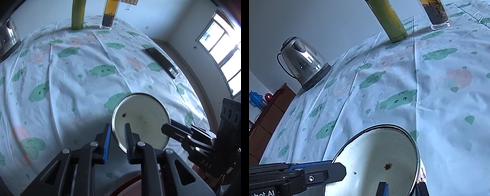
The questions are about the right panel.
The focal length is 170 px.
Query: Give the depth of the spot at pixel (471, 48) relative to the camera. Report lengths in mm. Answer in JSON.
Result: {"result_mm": 276}
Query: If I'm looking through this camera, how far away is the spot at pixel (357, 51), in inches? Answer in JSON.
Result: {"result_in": 28.3}
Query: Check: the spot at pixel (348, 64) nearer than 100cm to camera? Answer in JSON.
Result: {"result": true}
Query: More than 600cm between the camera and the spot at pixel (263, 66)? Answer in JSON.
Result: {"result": false}
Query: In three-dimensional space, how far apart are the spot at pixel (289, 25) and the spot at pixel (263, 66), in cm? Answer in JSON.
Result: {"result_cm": 86.9}
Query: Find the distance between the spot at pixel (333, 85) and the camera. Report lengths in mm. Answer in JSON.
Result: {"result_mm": 545}
